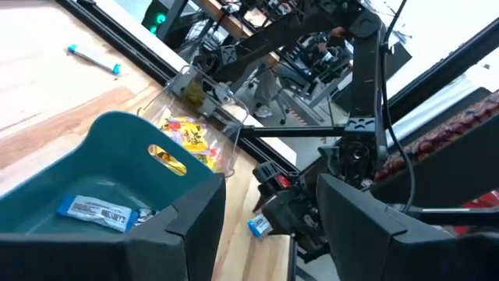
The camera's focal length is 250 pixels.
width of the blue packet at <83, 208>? I'd estimate 1.1in.
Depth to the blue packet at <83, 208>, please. I'd say 12.4in.
